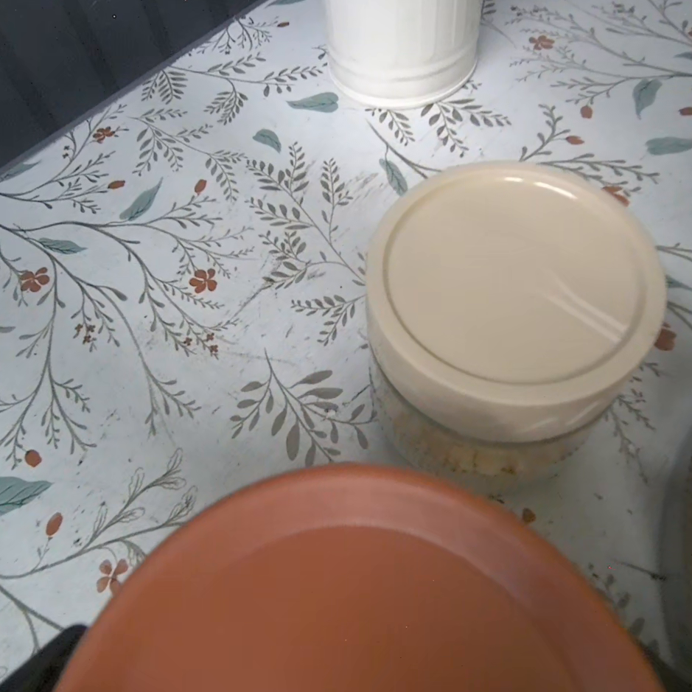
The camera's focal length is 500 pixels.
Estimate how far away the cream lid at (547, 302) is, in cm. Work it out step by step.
True size ≈ 7.5 cm
Edges: (368, 302), (665, 302)
Size in pixels = 665 − 368 = 297 px
Distance from the camera = focal length × true size ÷ size in pixels = 500 × 7.5 ÷ 297 = 12.6 cm
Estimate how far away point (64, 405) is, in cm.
21.5
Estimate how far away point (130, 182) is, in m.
0.280
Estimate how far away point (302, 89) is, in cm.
30.4
